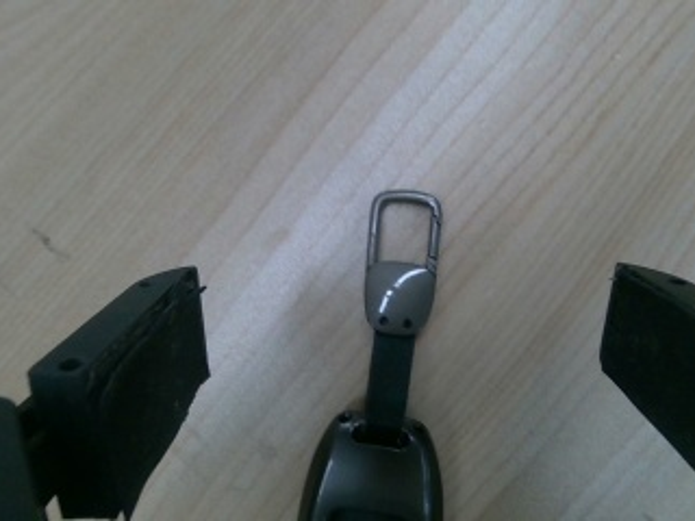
From the camera, how far is the spot at pixel x=674, y=361? A rough figure will do. Say it as you would aloud.
eight centimetres

From the camera, how far is the spot at pixel x=294, y=398? A rough figure will do. Say it as you would aloud.
fifteen centimetres

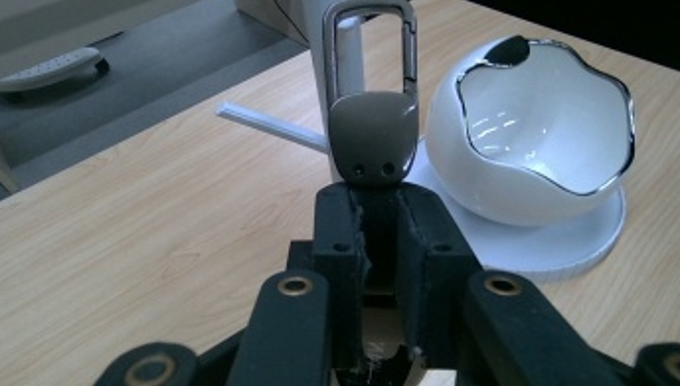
From the camera, how far is the spot at pixel x=85, y=60? A rough figure will do. Say it as you would aloud.
one hundred sixty-four centimetres

From the camera, how far is the spot at pixel x=129, y=145? A rough figure will do. Say it as you would aloud.
forty-three centimetres

